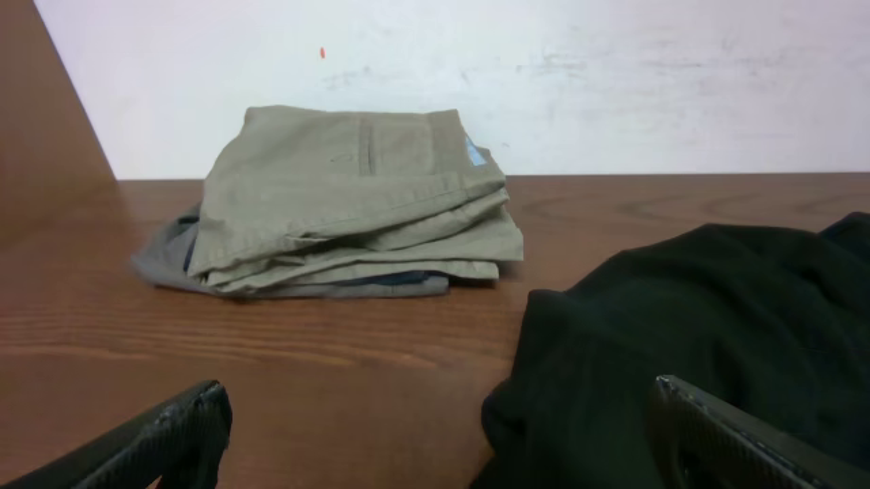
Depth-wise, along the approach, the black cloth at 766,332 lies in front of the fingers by 15.4 cm.
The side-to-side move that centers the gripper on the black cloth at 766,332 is 20.8 cm to the right.
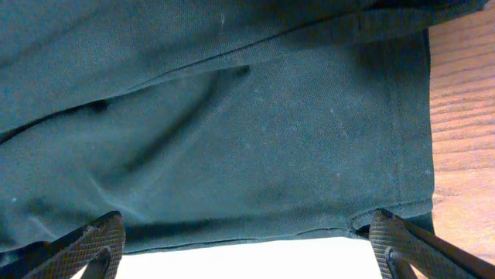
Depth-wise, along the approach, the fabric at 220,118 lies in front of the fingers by 7.8 cm.
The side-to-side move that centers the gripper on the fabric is 1.6 cm to the left.
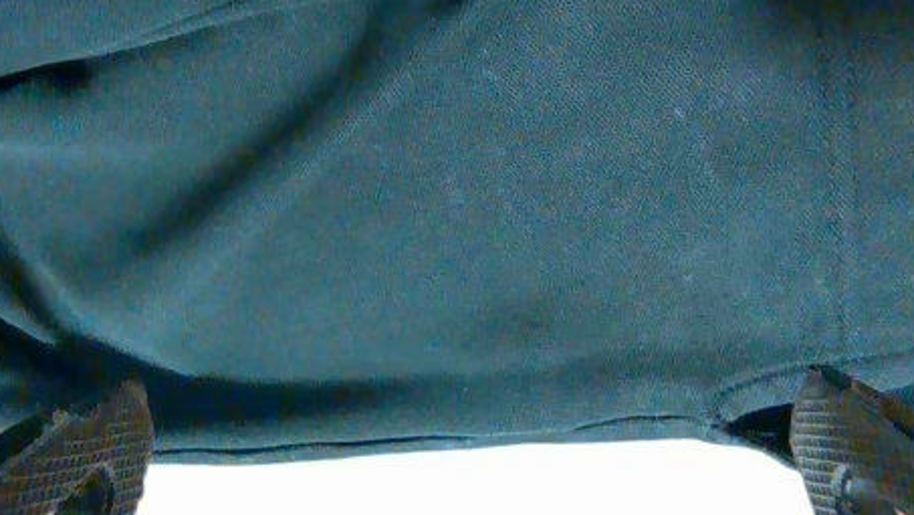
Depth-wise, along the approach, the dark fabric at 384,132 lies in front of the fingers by 7.5 cm.
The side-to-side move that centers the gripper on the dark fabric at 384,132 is 2.0 cm to the left.
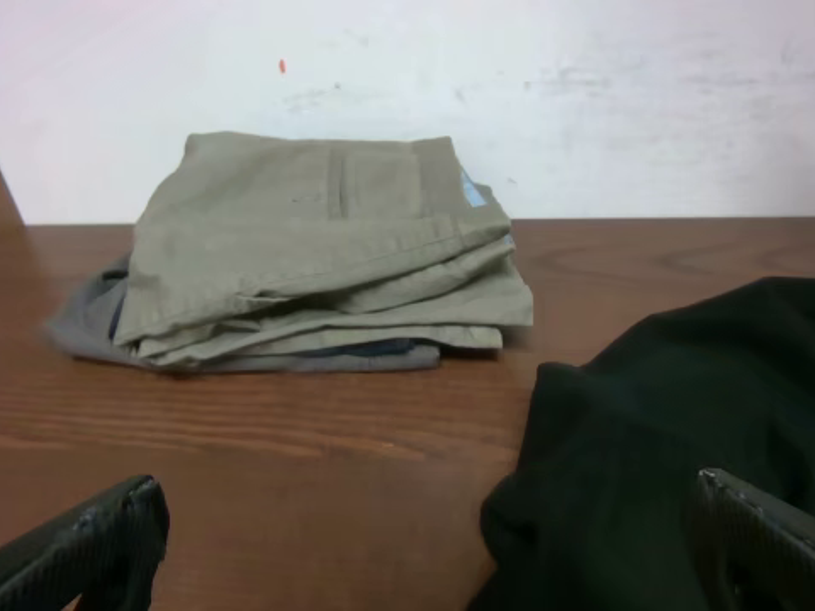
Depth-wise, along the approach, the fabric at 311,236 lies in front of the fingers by 28.9 cm.
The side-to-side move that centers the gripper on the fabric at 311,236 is 7.9 cm to the left.
